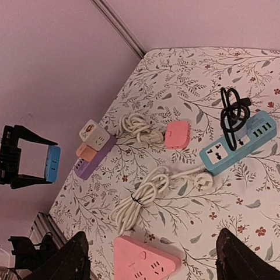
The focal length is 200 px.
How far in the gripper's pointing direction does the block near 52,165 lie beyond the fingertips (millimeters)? approximately 202 millimeters
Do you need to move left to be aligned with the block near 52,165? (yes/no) yes
